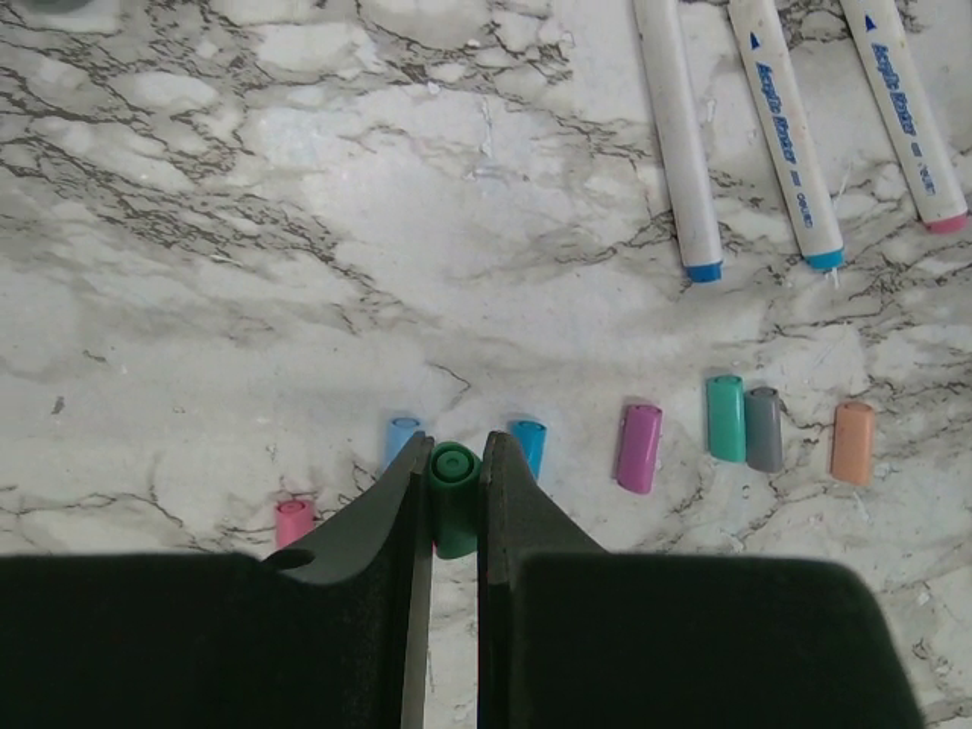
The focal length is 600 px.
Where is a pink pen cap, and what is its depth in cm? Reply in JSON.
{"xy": [643, 418], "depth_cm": 21.1}
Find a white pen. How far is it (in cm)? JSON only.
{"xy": [659, 26], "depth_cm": 17.7}
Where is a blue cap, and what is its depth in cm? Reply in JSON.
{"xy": [535, 432], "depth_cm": 20.3}
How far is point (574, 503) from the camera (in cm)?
22.2
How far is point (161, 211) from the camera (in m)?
0.173
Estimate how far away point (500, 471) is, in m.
0.113
